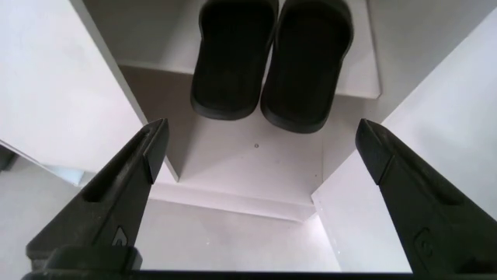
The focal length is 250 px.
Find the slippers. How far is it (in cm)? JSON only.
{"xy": [274, 64], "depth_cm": 27.4}
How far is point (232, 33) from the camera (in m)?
0.282
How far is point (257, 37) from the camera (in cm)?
28.1
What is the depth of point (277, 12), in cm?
28.2
